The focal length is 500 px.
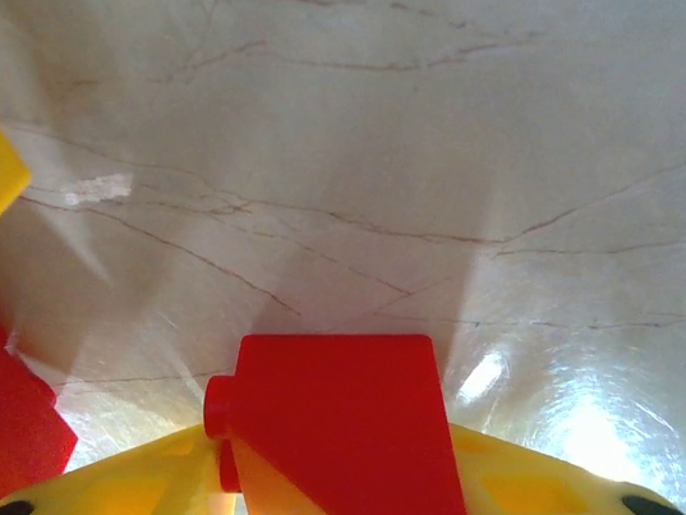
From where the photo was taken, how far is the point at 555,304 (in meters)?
0.073

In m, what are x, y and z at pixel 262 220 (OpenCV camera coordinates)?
(-0.010, -0.005, 0.064)

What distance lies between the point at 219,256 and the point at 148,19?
0.030 metres

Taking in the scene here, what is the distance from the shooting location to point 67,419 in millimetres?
90

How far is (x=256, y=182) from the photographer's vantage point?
0.197ft

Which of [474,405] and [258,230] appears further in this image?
[474,405]

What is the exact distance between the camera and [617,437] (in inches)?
3.70

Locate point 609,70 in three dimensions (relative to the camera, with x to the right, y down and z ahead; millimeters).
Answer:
(27, -19, 53)

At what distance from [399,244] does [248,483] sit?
0.042 m

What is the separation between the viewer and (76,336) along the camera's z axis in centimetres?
7.7

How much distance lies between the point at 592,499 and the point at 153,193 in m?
0.067

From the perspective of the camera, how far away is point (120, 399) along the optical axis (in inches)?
3.41

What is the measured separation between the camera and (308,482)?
0.061 meters

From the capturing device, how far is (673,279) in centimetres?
7.0

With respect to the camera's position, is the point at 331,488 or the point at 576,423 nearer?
the point at 331,488

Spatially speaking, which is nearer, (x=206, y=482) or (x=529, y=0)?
(x=529, y=0)

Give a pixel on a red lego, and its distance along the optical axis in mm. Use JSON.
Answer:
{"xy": [346, 410], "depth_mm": 68}

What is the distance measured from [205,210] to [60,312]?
0.031 m
